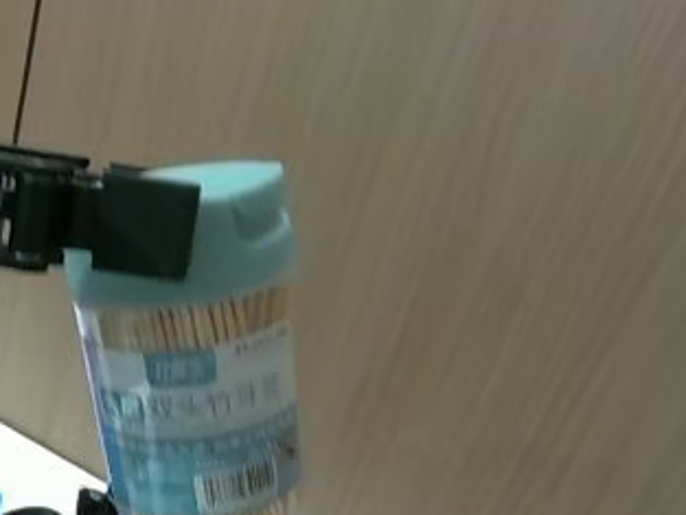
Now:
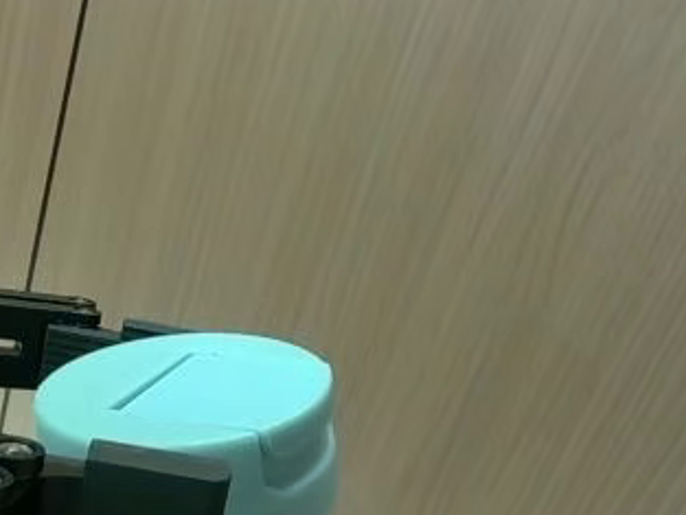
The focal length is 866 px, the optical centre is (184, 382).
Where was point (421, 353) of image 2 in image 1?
[368, 275]
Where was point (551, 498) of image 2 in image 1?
[488, 401]
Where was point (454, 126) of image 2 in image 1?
[390, 61]
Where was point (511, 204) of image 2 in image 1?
[443, 131]
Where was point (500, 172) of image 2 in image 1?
[432, 101]
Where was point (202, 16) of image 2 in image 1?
out of view
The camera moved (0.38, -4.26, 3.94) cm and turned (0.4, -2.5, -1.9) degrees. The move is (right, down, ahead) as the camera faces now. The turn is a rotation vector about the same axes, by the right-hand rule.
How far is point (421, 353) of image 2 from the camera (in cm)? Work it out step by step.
Match in image 1: (368, 275)
Lens distortion: small
Without the rotation = (368, 275) rotated by (-0.4, 2.5, 1.9) degrees = (411, 287)
Disparity in y = 287 - 353 = -66 px
Pixels from centre = 287 - 382 = -95 px
Depth = (focal length · move down - pixels from centre · move ahead) / disparity = (866 · (-4.26) - (-95) · 3.94) / (-66) = (-3689.16 - (-374.3)) / (-66) = -3314.86 / (-66) = 50.2 cm
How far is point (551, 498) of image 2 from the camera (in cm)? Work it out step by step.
Match in image 1: (488, 401)
Lens distortion: small
Without the rotation = (488, 401) rotated by (-0.4, 2.5, 1.9) degrees = (530, 418)
Disparity in y = 418 - 498 = -80 px
Pixels from centre = 418 - 382 = 36 px
Depth = (focal length · move down - pixels from centre · move ahead) / disparity = (866 · (-4.26) - 36 · 3.94) / (-80) = (-3689.16 - 141.84) / (-80) = -3831 / (-80) = 47.9 cm
